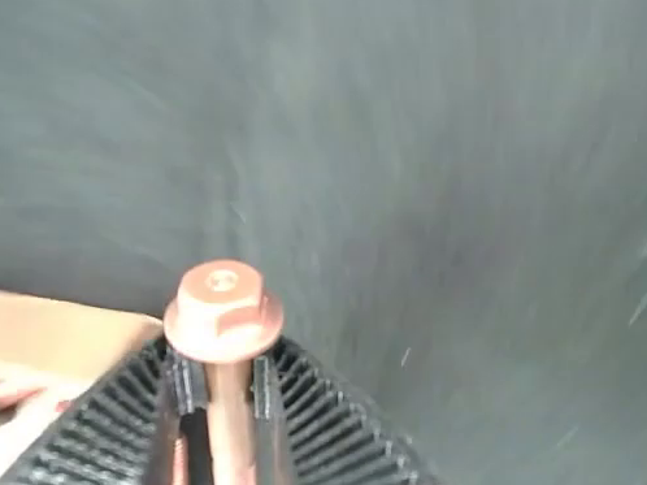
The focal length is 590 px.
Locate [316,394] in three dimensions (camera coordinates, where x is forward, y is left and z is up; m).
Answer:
(0.108, 0.001, -0.028)

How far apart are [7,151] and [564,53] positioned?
13.1 centimetres

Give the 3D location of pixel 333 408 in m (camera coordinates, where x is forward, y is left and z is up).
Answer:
(0.105, -0.002, -0.030)

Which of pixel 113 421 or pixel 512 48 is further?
pixel 512 48

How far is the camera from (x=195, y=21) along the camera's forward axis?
0.133m

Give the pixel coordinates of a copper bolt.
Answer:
(224, 312)

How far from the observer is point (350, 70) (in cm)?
13.5

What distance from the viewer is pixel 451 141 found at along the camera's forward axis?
0.452 ft

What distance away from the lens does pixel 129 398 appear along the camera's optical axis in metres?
0.101

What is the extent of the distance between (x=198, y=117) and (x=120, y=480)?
0.277ft

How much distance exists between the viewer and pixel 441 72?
13.4cm

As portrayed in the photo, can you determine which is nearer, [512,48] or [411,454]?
[411,454]

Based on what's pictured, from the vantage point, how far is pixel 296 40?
13.3cm

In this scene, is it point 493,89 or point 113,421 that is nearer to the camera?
point 113,421

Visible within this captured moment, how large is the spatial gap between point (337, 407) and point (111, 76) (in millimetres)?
92

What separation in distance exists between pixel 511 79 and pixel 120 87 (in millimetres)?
89

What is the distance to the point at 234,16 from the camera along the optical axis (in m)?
0.132

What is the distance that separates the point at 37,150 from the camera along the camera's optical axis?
0.142 meters
